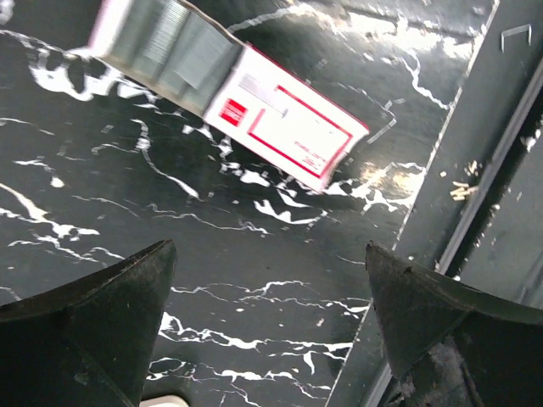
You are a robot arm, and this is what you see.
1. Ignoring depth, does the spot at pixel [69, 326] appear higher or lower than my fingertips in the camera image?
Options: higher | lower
lower
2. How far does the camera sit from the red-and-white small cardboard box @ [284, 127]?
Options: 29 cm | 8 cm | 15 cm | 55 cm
15 cm
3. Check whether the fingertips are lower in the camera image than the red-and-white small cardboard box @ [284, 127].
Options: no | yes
yes
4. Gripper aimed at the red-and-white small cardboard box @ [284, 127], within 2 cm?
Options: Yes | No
No
